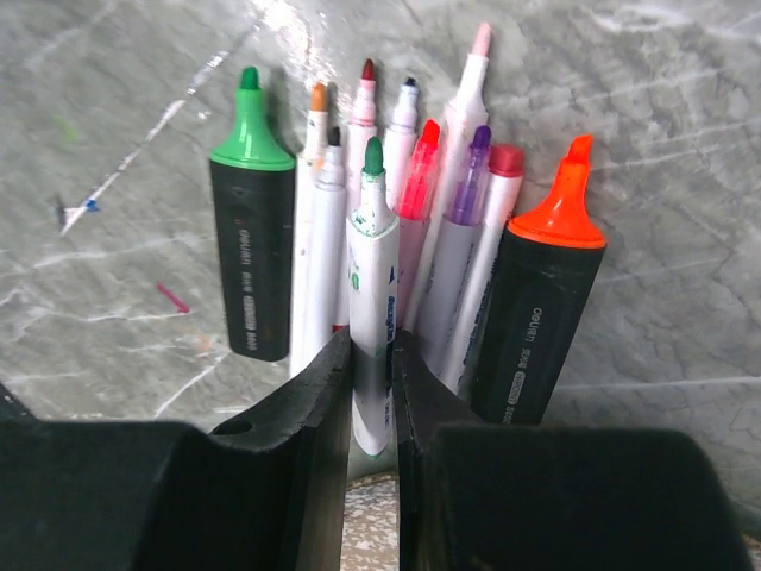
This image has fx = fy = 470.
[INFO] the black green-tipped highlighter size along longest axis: 98 mm
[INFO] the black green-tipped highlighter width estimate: 25 mm
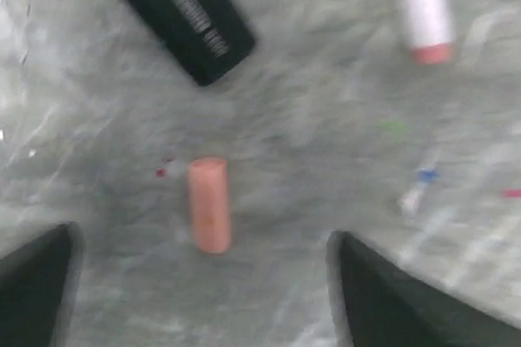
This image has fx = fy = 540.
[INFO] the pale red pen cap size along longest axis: 33 mm
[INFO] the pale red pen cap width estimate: 13 mm
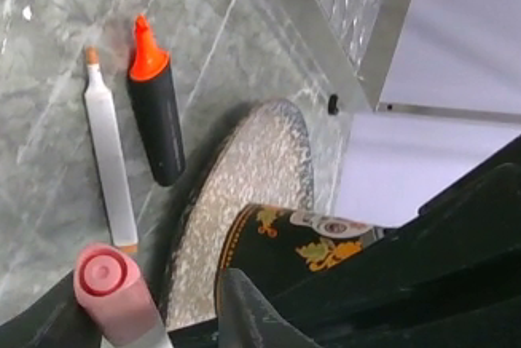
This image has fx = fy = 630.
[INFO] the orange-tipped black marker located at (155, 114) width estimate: 23 mm
